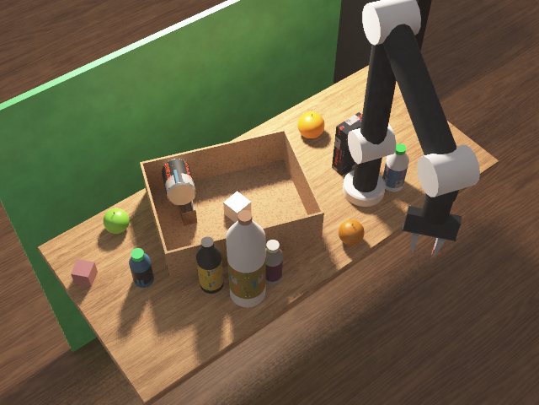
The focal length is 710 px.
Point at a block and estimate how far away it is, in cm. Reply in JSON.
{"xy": [84, 272], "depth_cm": 172.3}
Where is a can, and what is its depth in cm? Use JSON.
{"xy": [178, 182], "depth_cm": 176.8}
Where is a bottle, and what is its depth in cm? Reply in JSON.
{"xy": [246, 261], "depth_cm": 155.8}
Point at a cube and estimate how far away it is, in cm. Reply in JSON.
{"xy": [236, 206], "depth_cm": 183.9}
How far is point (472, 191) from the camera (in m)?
3.082
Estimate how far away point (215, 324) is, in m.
1.689
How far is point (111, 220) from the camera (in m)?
1.806
